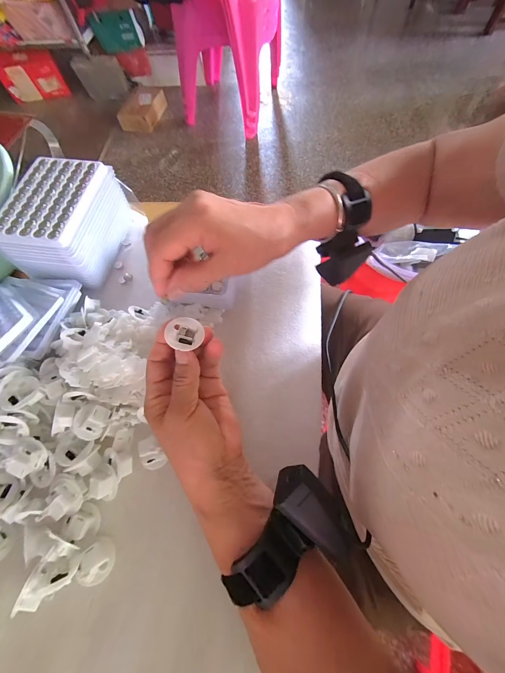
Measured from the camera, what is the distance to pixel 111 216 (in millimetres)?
363

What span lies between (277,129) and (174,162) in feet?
2.109

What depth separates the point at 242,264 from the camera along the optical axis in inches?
8.53

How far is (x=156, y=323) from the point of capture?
0.320 metres

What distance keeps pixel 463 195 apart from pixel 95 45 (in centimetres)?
244.5

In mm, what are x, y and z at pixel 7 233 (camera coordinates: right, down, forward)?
(-253, -111, 295)

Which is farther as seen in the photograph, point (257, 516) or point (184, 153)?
point (184, 153)

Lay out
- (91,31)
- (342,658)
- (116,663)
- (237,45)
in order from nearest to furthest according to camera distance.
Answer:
1. (342,658)
2. (116,663)
3. (237,45)
4. (91,31)

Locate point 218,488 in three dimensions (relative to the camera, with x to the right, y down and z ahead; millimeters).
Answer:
(-25, 115, 231)

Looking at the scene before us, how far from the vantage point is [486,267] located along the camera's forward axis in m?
0.187

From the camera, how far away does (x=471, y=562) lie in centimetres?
15.0

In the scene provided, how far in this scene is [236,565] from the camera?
21.8 cm

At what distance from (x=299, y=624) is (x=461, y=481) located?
153 millimetres

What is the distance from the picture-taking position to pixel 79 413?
284 millimetres

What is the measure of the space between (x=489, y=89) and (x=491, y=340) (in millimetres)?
2409

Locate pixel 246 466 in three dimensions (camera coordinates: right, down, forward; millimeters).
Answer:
(-4, 110, 256)

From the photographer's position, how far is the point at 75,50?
1.573 m

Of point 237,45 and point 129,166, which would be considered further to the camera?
point 129,166

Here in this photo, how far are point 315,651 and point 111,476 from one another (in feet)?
0.675

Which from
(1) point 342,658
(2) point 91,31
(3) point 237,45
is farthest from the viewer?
(2) point 91,31

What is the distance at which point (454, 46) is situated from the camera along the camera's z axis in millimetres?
1623

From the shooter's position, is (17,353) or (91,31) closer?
(17,353)

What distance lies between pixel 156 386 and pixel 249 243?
0.147 meters
